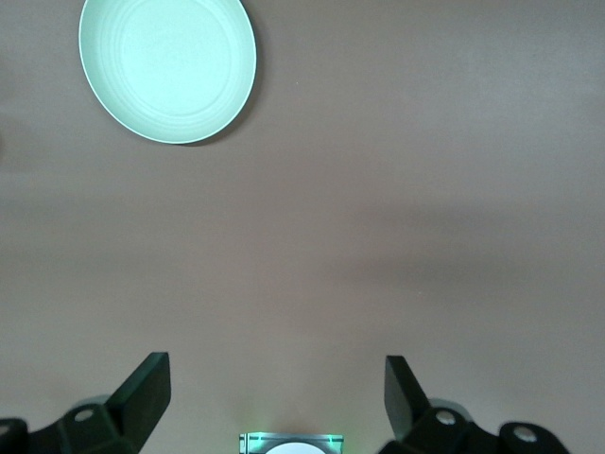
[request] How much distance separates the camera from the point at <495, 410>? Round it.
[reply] Somewhere near 26in.
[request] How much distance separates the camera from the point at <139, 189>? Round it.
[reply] Somewhere near 22in.
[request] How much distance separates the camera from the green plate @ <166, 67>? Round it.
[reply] Somewhere near 20in.
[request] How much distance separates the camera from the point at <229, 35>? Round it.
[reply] Somewhere near 19in.
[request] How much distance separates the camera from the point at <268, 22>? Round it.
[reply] Somewhere near 19in.
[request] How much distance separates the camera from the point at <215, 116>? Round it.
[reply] Somewhere near 20in.
